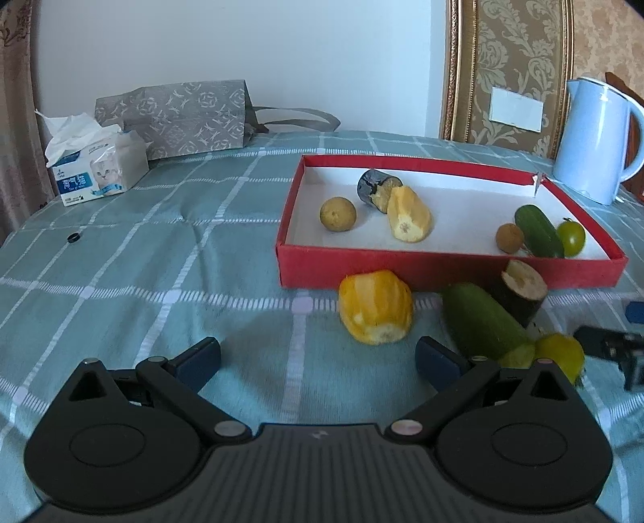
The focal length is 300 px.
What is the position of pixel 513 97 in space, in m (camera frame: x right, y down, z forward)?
(0.488, -0.429, 0.551)

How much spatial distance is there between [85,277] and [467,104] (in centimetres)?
77.5

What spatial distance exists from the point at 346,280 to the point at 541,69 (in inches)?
32.87

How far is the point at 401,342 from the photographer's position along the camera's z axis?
16.2 centimetres

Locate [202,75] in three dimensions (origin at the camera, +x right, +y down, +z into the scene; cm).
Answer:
(-30.4, -49.9, 62.2)

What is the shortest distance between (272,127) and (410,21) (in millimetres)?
461

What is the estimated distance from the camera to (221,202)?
0.303 m

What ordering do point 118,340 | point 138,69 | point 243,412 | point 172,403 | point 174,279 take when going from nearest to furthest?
point 172,403, point 243,412, point 118,340, point 174,279, point 138,69

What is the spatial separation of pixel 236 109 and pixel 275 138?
0.104m

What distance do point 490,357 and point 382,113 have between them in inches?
28.64

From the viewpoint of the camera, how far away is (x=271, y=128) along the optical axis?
578mm

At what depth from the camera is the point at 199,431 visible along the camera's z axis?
6.1cm

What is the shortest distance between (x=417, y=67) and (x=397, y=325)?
0.741m

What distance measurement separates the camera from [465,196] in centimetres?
31.0

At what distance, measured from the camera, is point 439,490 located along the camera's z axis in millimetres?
41

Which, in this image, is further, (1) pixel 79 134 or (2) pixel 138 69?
(2) pixel 138 69

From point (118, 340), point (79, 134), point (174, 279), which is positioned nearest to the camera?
point (118, 340)

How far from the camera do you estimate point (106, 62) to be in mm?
551

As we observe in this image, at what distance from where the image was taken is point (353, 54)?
0.604 metres

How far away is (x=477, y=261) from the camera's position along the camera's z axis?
0.556 feet

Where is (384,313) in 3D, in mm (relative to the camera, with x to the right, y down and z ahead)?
(33, 23, 152)

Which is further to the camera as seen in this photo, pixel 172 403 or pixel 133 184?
pixel 133 184

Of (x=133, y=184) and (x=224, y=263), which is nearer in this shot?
(x=224, y=263)
